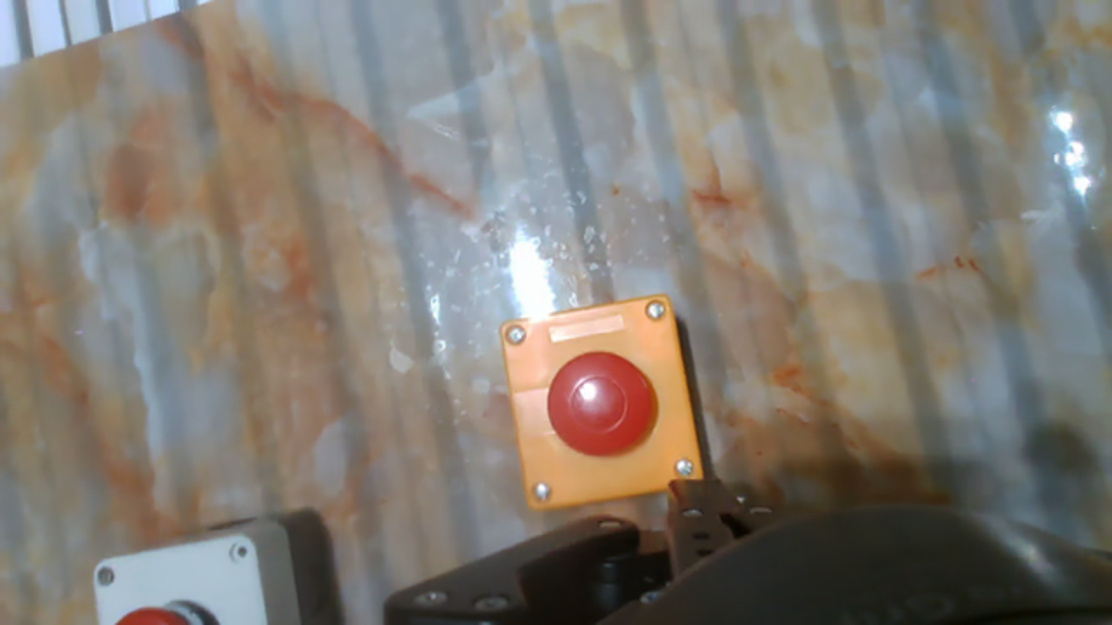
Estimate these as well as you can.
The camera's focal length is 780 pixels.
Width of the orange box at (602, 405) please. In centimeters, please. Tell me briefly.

Width-wise, the orange box at (602, 405) comes in at 7.0 cm.

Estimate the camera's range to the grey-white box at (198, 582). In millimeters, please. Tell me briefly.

From the viewpoint of this photo, the grey-white box at (198, 582) is 321 mm away.

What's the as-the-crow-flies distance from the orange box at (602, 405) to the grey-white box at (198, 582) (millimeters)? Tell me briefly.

The orange box at (602, 405) and the grey-white box at (198, 582) are 181 mm apart.

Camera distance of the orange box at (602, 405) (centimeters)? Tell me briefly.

The camera sees the orange box at (602, 405) at a depth of 29.7 cm.

